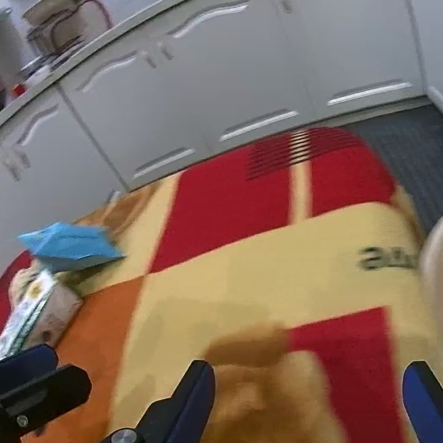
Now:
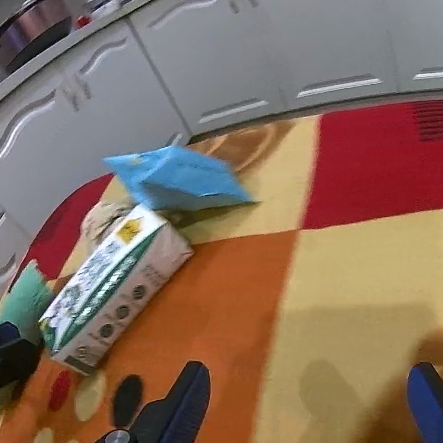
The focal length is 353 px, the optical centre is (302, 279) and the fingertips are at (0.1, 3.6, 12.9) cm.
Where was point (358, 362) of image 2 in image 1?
[171, 373]
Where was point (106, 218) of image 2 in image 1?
[24, 283]
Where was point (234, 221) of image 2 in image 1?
[109, 274]
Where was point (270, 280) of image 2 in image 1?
[124, 316]
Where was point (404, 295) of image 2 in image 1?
[209, 314]
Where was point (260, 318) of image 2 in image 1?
[116, 347]
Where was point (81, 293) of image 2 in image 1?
[7, 341]
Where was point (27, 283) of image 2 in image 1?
out of view
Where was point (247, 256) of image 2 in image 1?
[113, 300]
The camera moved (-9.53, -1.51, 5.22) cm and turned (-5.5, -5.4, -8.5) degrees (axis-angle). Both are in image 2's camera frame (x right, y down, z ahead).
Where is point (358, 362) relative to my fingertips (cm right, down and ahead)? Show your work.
Match in image 1: (171, 373)
Lens distortion: too large to triangulate
Depth by eye: about 16.0 cm
Right of the camera: about 2.6 cm
Down from the camera: about 3.9 cm
Offset = (right, down, depth) - fingertips = (2.6, 3.9, 16.0) - (0.1, 3.6, 12.9) = (2.5, 0.3, 3.1) cm
Between the fingers? no
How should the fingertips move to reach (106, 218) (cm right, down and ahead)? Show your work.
Match in image 1: (24, 283)
Lens distortion: too large to triangulate
Depth by eye: about 23.5 cm
Right of the camera: about -14.9 cm
Down from the camera: about -4.6 cm
Offset = (right, down, depth) - fingertips = (-14.9, -4.6, 23.5) - (0.1, 3.6, 12.9) = (-15.0, -8.2, 10.6) cm
Between the fingers? no
